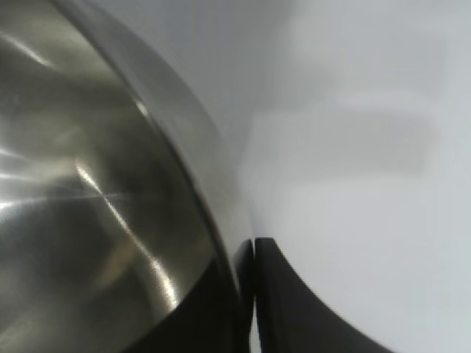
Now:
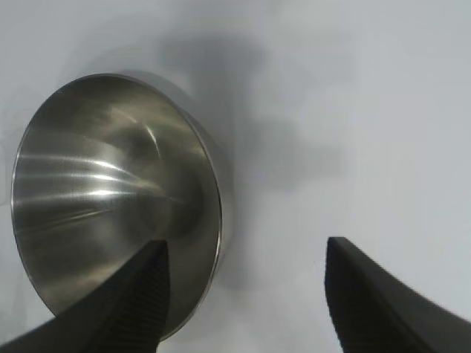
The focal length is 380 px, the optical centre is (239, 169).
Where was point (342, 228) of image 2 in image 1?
[308, 227]
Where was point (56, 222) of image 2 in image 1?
out of view
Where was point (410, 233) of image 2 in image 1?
[399, 242]
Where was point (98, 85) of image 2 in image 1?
out of view
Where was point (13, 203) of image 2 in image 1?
out of view
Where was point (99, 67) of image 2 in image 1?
out of view
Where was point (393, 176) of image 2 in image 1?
[382, 162]
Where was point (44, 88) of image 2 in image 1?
out of view
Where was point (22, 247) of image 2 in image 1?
out of view
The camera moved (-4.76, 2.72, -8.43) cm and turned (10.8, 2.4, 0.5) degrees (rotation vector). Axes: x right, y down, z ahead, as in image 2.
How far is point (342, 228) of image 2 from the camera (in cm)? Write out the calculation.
In image 1: (308, 227)
Lens distortion: small
Corrected for the turn = (308, 227) rotated by (-10.8, -2.4, -0.5) degrees = (295, 302)
Shift in y = 302 − 228 = 74 px
Pixels from centre = 302 − 169 = 133 px
Depth = (focal length × move down − pixels from centre × move ahead) / shift = (380 × 2.72 − 133 × (-8.43)) / 74 = (1033.6 − (-1121.19)) / 74 = 2154.79 / 74 = 29.1 cm
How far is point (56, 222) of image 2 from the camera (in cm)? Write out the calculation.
In image 1: out of view, so can't triangulate
Depth ≈ 31.1 cm
